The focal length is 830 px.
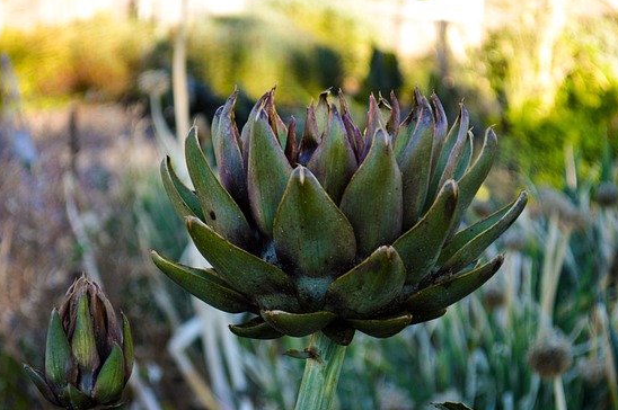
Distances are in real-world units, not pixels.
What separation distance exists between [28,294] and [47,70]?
6.72 m

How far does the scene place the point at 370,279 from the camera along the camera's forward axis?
0.31 metres

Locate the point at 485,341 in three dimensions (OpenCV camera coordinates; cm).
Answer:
(32, 25, 150)

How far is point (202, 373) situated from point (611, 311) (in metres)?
1.24

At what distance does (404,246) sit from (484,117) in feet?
16.8

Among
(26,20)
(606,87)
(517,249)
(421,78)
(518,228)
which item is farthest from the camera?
(26,20)

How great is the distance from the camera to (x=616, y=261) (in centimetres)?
129

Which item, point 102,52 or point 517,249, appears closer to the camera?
point 517,249

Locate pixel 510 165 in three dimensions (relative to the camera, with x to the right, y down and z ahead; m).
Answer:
(0.96, -0.19, 3.98)

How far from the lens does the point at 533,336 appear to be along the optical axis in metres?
1.38

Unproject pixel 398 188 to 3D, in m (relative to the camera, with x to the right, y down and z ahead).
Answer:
(0.03, -0.01, 0.31)

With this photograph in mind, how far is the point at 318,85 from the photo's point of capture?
7.99 m

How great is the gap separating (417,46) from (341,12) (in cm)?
93

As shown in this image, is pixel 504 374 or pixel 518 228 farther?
pixel 518 228

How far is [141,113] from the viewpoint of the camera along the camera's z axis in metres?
5.61

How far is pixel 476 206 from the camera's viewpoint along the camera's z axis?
1.52 m

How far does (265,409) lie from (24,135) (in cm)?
103

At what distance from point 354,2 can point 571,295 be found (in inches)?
347

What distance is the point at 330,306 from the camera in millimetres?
318

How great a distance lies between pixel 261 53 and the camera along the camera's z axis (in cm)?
817

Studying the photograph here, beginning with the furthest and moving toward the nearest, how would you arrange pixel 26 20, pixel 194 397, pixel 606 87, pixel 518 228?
pixel 26 20
pixel 606 87
pixel 194 397
pixel 518 228

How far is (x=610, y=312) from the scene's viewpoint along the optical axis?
53.0 inches

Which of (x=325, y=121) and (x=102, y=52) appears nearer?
(x=325, y=121)
